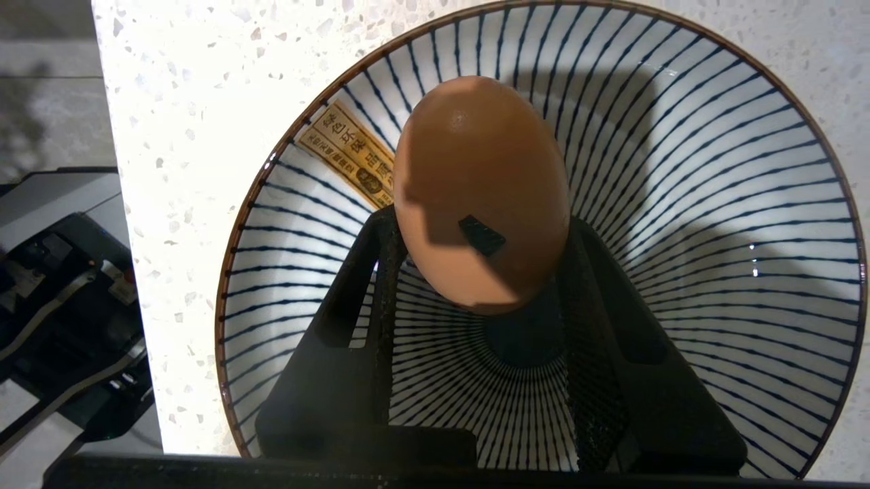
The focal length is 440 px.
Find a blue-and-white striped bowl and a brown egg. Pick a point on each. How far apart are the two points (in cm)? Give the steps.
Blue-and-white striped bowl: at (711, 197), depth ≈ 12.2 cm
Brown egg: at (478, 172), depth ≈ 9.1 cm
Difference in the image plane ≈ 6.8 cm
Depth difference = 12.2 − 9.1 = 3.1 cm
Total distance = √(difference in the image plane² + depth difference²) = √(6.8² + 3.1²) = 7.5 cm
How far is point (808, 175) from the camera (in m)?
0.110
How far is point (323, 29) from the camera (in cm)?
12.2
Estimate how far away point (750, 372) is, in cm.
13.8
